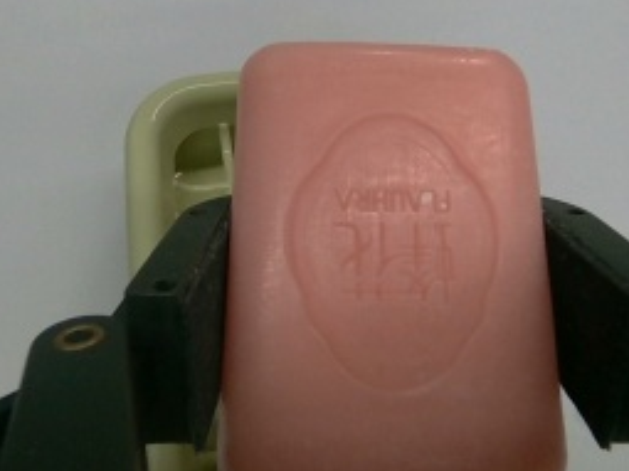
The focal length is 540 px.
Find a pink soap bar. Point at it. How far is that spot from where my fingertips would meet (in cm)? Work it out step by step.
Where the fingertips would meet: at (371, 235), depth ≈ 11.2 cm
Pink soap bar: at (390, 383), depth ≈ 6.7 cm
Forward = object depth - fingertip depth = 6.7 - 11.2 = -4.5 cm
Right of the fingertips ≈ -0.2 cm
Down from the fingertips ≈ 1.6 cm
Distance = √(forward² + right² + down²) = √((-4.5)² + (-0.2)² + 1.6²) = 4.8 cm
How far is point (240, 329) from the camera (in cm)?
7.2
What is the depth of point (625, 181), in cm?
18.0
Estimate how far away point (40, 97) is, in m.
0.176
